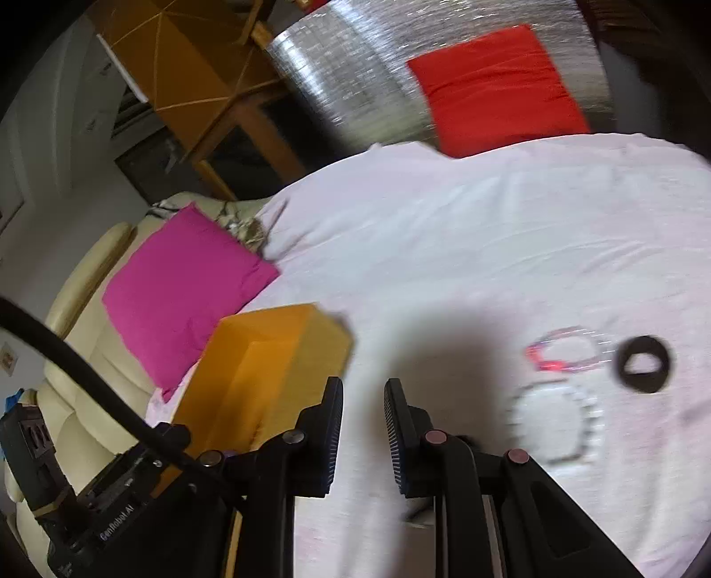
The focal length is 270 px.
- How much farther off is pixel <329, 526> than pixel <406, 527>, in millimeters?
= 24
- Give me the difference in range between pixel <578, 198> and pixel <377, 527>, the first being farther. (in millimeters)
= 78
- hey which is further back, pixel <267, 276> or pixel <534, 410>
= pixel <267, 276>
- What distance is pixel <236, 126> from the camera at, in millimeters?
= 677
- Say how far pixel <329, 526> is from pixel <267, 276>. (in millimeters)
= 467
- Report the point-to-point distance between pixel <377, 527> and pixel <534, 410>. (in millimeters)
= 129
